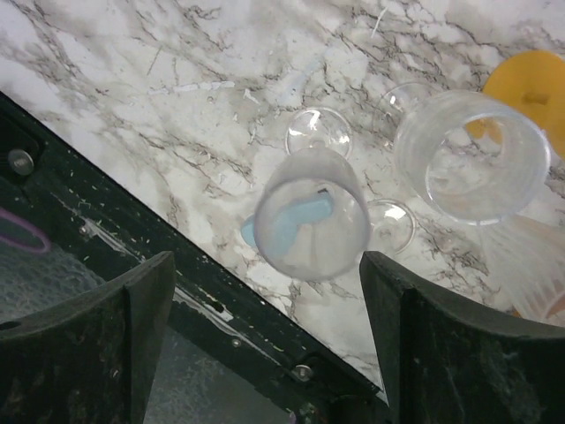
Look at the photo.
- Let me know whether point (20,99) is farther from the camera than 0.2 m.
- yep
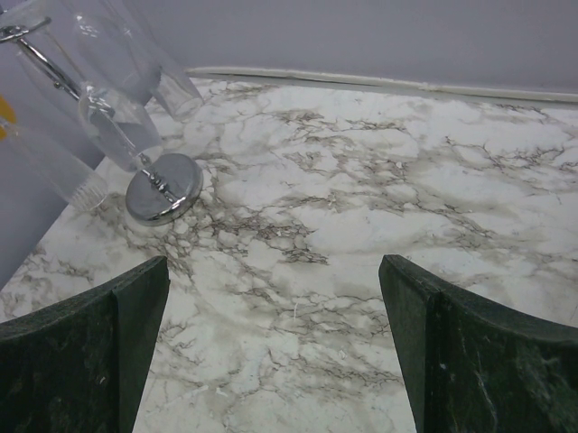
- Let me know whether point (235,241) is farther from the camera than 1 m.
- nope
